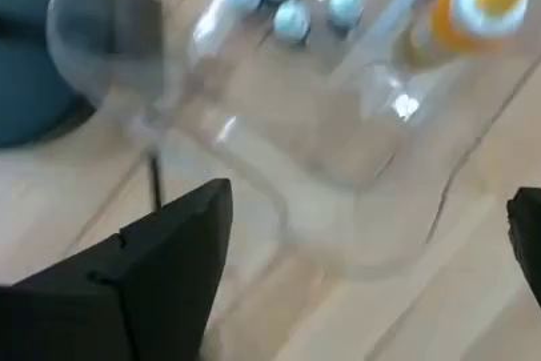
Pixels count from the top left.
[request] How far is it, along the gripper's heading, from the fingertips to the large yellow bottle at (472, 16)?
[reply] Approximately 7.4 cm.
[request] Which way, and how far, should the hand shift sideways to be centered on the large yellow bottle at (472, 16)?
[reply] Right by 4.2 cm.
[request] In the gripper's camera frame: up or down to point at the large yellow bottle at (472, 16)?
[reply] Up.
